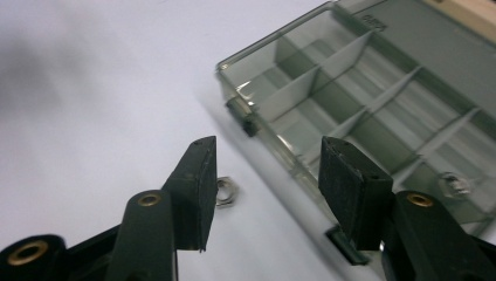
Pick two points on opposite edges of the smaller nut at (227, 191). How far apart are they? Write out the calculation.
Actual size ≈ 2.1 cm
Opposite edges: (227, 177), (227, 206)
Size in pixels = 206 − 177 = 29 px
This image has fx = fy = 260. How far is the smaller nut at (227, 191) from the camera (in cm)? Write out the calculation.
Distance from the camera = focal length × actual size / size in pixels = 260 × 2.1 / 29 = 18.8 cm
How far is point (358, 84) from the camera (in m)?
0.239
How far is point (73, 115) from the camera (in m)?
0.228
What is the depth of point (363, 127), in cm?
20.3
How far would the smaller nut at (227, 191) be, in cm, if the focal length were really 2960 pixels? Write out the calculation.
Distance from the camera = focal length × actual size / size in pixels = 2960 × 2.1 / 29 = 214.3 cm
